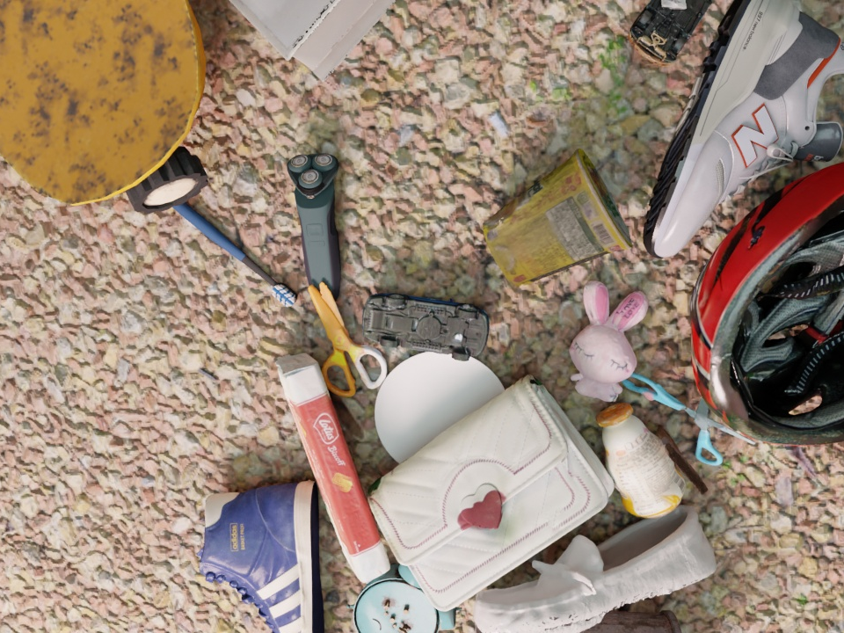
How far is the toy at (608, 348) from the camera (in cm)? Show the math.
Edge pixels: (634, 291), (608, 402)
Physical size across the view ≈ 10.6 cm
Apparent size = √((634 - 608)² + (402 - 291)²) = 114 px
Focal length ≈ 810 px
Distance = focal length · physical size / apparent size = 810 · 10.6 / 114 = 75.3 cm
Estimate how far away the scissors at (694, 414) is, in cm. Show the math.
Edge pixels: (621, 381), (723, 463)
Physical size across the view ≈ 12.2 cm
Apparent size = √((723 - 621)² + (463 - 381)²) = 131 px
Distance = focal length · physical size / apparent size = 810 · 12.2 / 131 = 75.4 cm
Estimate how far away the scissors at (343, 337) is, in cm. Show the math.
Edge pixels: (320, 282), (354, 394)
Physical size across the view ≈ 11.3 cm
Apparent size = √((354 - 320)² + (394 - 282)²) = 117 px
Distance = focal length · physical size / apparent size = 810 · 11.3 / 117 = 78.2 cm
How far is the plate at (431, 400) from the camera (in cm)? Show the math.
Edge pixels: (380, 441), (487, 366)
Physical size across the view ≈ 13.0 cm
Apparent size = √((487 - 380)² + (441 - 366)²) = 131 px
Distance = focal length · physical size / apparent size = 810 · 13.0 / 131 = 80.4 cm
